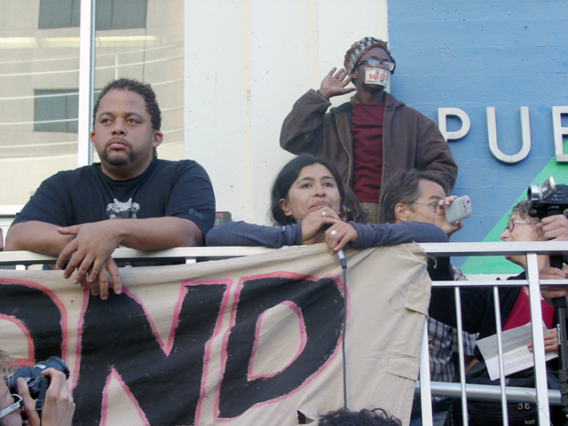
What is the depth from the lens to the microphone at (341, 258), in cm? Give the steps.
Edges: (339, 250), (345, 269)
Physical span parallel to the image plane: about 8.1 cm
Span in pixels = sqrt((345 - 339)^2 + (269 - 250)^2) = 20 px
Focal length: about 740 px
Depth = focal length * physical span / span in pixels = 740 * 8.1 / 20 = 299.7 cm
